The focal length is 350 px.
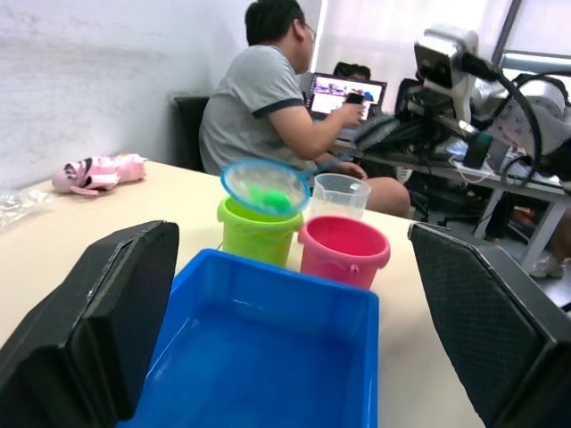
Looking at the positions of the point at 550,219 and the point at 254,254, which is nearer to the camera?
the point at 254,254

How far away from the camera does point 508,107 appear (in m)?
0.374

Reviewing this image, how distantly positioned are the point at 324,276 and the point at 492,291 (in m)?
0.370

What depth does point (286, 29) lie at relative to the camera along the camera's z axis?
3.527 ft

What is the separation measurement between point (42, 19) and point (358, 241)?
0.660m

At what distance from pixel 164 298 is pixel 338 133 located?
3.242 ft

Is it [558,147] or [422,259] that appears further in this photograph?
[558,147]

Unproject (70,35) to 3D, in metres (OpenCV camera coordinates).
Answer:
(-0.408, -0.344, 0.669)

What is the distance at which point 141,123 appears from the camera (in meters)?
0.898

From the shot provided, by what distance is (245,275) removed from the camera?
38.4cm

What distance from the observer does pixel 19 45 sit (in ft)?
1.918

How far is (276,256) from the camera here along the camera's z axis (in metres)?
0.471

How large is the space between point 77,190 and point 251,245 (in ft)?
1.364

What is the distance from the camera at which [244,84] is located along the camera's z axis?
3.329ft

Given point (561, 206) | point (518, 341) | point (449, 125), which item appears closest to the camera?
point (518, 341)

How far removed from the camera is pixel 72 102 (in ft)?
2.297

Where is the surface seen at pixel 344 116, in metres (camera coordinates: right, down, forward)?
(0.179, -0.283, 1.014)
